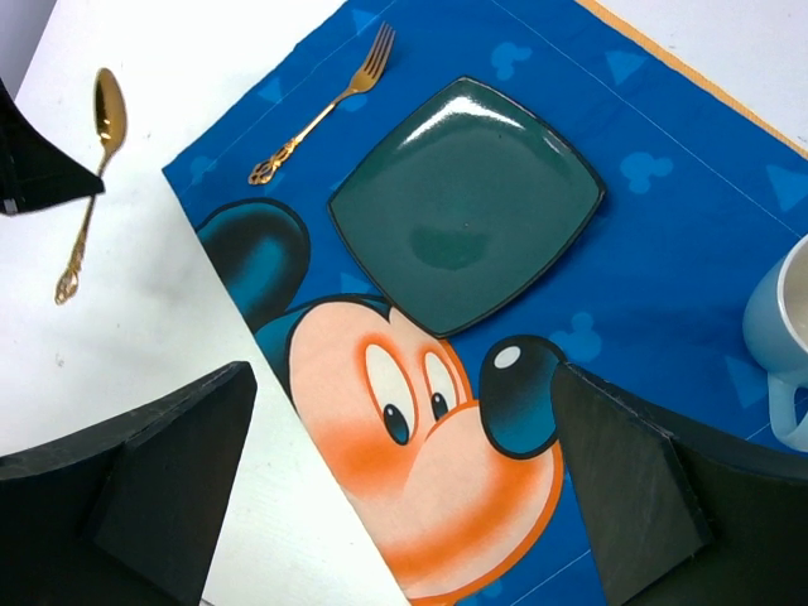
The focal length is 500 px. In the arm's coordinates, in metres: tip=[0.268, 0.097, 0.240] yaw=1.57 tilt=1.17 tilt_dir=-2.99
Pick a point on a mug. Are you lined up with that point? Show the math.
Mug: pixel (789, 328)
Where the gripper would land if lowered straight down: (512, 414)
Gap right in the image ≈ 0.146 m
Gap up in the image ≈ 0.031 m
Image right, in the arm's axes = (cos(yaw), sin(yaw)) = (cos(1.57), sin(1.57)) = (0.001, 1.000)
Image up, in the arm's axes = (-sin(yaw), cos(yaw)) = (-1.000, 0.001)
Move = gap right × image right + gap up × image up = 0.146 × (0.001, 1.000) + 0.031 × (-1.000, 0.001) = (-0.031, 0.146) m
New position = tip + move = (0.268, 0.097) + (-0.031, 0.146) = (0.237, 0.243) m
Length of the move = √((-0.031)² + 0.146²) = 0.149 m
Lined up (within 0.02 m)? 0.149 ≥ 0.02, so no
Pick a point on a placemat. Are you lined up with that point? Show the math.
Placemat: pixel (682, 227)
Where the gripper would land if lowered straight down: (512, 414)
Gap right in the image ≈ 0.129 m
Gap up in the image ≈ 0.127 m
Image right, in the arm's axes = (cos(yaw), sin(yaw)) = (cos(1.57), sin(1.57)) = (0.001, 1.000)
Image up, in the arm's axes = (-sin(yaw), cos(yaw)) = (-1.000, 0.001)
Move = gap right × image right + gap up × image up = 0.129 × (0.001, 1.000) + 0.127 × (-1.000, 0.001) = (-0.127, 0.129) m
New position = tip + move = (0.268, 0.097) + (-0.127, 0.129) = (0.141, 0.226) m
Length of the move = √((-0.127)² + 0.129²) = 0.181 m
Lined up (within 0.02 m)? 0.181 ≥ 0.02, so no
